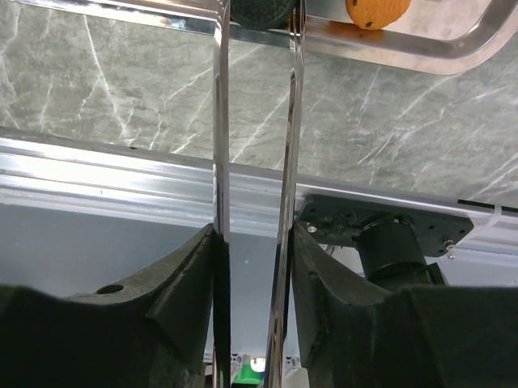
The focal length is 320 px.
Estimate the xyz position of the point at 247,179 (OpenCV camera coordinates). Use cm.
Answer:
(-1.7, -1.2, 31.1)

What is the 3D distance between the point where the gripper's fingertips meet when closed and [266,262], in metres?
0.274

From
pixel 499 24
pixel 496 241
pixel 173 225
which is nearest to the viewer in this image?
pixel 499 24

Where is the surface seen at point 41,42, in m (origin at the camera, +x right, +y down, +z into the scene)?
(-0.155, -0.104, 0.219)

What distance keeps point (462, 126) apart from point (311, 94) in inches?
5.43

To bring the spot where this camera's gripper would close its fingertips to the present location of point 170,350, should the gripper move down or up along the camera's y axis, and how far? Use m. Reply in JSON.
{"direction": "down", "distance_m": 0.019}

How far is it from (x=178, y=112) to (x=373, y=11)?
159mm

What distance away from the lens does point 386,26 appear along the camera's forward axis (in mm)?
213

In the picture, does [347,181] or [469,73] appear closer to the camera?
[469,73]

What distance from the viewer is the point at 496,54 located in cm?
22.9

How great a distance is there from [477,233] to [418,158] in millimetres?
158

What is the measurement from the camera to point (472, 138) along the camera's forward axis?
0.282m

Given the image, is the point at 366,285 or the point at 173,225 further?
the point at 173,225

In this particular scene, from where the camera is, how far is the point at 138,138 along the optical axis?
277 mm

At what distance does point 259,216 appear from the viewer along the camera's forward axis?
347 millimetres

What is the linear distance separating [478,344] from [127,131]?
287 mm

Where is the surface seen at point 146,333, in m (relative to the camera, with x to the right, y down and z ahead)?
(-0.023, 0.027, 0.060)

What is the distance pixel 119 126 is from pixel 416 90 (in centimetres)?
24.5

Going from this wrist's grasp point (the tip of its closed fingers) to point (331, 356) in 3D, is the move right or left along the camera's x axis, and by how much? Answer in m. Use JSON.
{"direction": "right", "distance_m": 0.018}

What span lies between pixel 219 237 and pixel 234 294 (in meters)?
0.363

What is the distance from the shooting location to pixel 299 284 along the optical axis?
10.0 centimetres

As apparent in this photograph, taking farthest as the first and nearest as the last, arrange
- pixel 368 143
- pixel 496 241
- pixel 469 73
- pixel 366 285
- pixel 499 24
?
pixel 496 241, pixel 368 143, pixel 469 73, pixel 499 24, pixel 366 285

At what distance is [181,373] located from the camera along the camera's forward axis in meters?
0.085

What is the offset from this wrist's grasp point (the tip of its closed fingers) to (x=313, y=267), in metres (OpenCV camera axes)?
(0.019, 0.003, -0.057)

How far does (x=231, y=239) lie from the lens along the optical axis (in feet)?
1.242

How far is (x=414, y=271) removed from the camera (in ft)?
0.897

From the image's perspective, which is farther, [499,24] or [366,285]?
[499,24]
